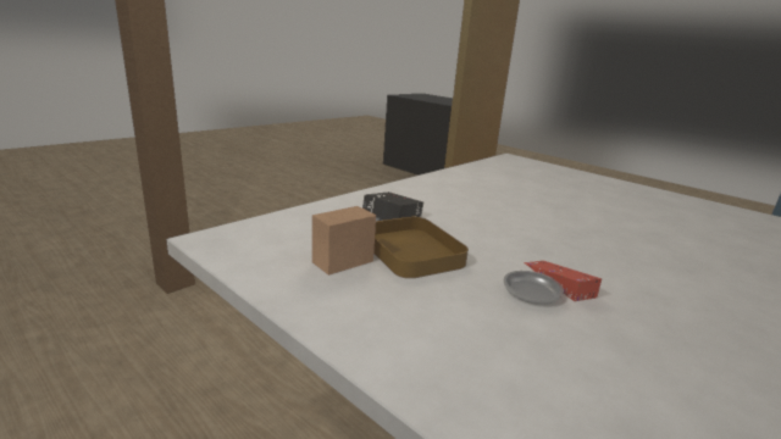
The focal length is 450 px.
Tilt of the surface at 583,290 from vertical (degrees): 1
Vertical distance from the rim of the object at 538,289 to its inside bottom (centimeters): 1
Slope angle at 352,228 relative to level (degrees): 90
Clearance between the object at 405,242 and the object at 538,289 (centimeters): 7
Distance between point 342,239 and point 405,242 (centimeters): 16
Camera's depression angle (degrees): 22
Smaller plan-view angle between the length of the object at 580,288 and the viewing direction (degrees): 21
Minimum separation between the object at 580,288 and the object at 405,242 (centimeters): 10
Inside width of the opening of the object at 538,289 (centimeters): 8
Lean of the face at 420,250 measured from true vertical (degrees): 90
